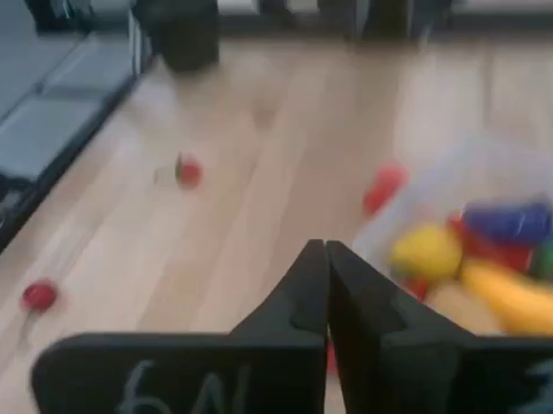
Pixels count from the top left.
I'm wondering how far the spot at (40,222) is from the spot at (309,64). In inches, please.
15in.

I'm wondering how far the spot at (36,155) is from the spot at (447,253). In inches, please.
83in.

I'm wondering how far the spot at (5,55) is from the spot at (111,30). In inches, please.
107in.

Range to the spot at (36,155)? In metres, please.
1.89m.

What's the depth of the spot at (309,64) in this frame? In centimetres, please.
53cm.

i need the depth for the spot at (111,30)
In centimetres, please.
67cm.

